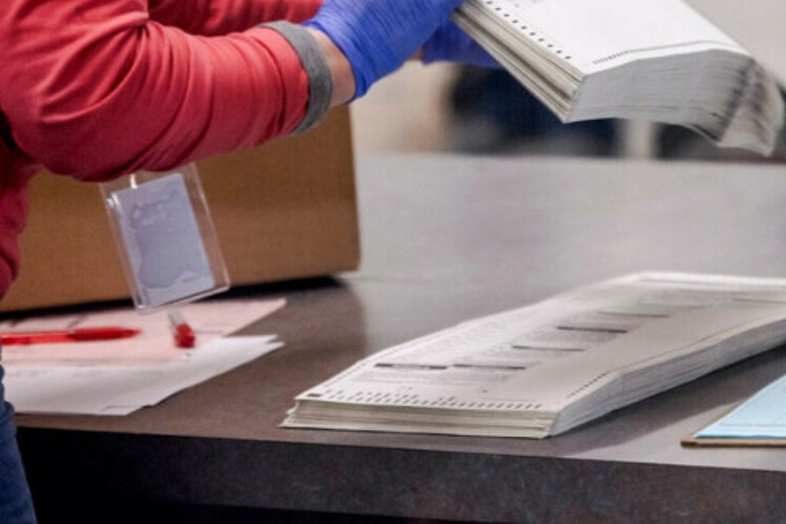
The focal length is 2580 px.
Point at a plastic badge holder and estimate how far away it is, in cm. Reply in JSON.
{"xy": [165, 236], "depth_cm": 222.6}
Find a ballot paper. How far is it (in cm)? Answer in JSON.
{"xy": [579, 354], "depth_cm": 201.8}
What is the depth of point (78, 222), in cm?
241.3
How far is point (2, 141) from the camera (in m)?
1.917
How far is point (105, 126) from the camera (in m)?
1.841
